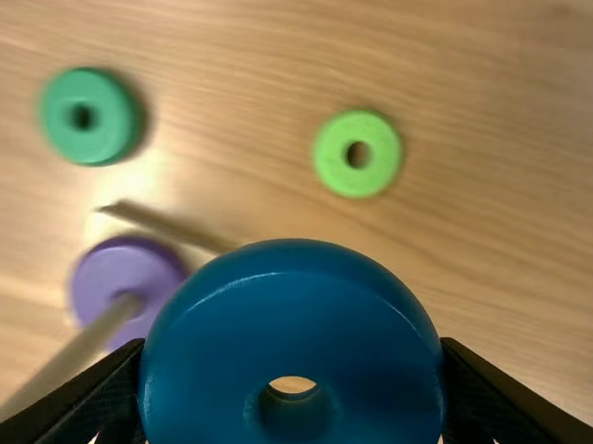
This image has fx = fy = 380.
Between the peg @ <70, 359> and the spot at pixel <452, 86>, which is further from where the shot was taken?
That would be the spot at pixel <452, 86>.
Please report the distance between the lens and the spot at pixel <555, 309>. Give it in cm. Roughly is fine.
About 27 centimeters.
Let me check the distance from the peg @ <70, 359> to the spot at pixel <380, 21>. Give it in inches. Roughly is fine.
It's about 10 inches.
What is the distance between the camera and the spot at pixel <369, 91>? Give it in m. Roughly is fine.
About 0.24 meters from the camera.
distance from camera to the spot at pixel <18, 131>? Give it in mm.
I'd say 242 millimeters.
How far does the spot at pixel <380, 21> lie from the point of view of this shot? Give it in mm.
It's about 227 millimeters away.
